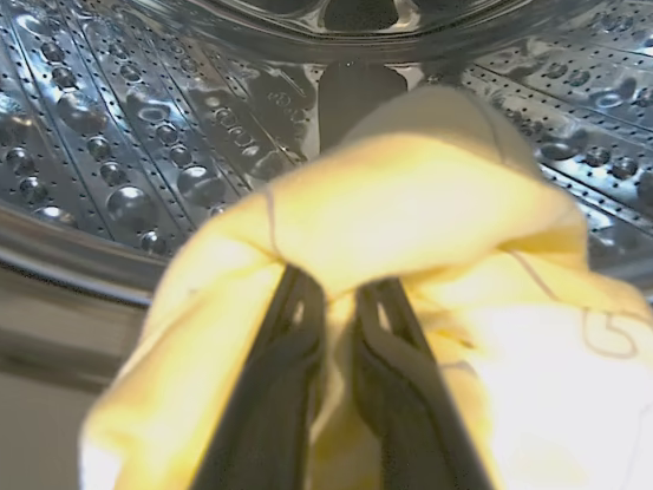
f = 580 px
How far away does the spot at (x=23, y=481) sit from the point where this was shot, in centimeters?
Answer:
About 14 cm from the camera.
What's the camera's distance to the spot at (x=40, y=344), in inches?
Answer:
About 6 in from the camera.
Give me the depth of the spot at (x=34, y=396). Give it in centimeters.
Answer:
That's 15 cm.
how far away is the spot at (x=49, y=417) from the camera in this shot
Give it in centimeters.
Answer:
I'd say 15 cm.
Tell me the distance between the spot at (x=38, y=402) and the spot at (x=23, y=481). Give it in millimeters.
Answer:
The distance is about 19 mm.
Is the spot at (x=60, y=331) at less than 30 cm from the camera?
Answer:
yes
